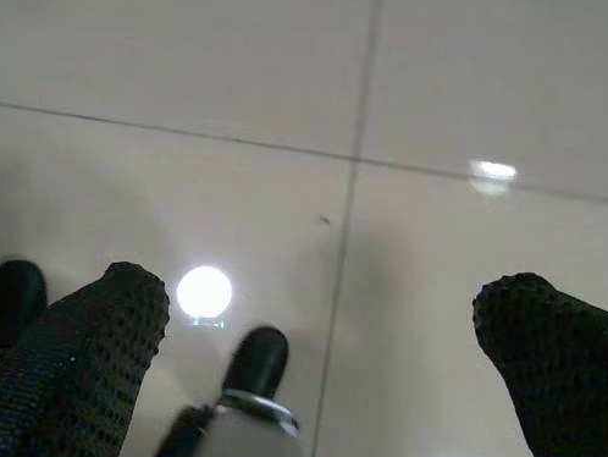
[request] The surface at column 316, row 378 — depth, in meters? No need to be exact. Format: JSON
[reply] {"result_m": 0.58}
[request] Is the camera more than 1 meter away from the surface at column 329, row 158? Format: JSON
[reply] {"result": false}
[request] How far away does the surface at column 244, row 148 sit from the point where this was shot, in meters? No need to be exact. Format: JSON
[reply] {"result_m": 0.59}
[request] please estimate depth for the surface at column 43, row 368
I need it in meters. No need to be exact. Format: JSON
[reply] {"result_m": 0.06}
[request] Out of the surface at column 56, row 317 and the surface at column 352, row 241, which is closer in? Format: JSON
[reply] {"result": "surface at column 56, row 317"}
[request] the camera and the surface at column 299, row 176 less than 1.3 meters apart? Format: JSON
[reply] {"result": true}
